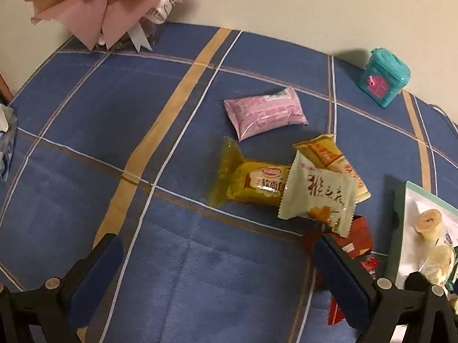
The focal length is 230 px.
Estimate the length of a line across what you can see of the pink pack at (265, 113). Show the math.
Real size ≈ 4.7 cm
Opposite edges: (261, 95), (270, 130)
Size in the image = √((270 − 261)² + (130 − 95)²) = 36 px
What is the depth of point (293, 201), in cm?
20.0
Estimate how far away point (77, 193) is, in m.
0.250
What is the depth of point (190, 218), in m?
0.242
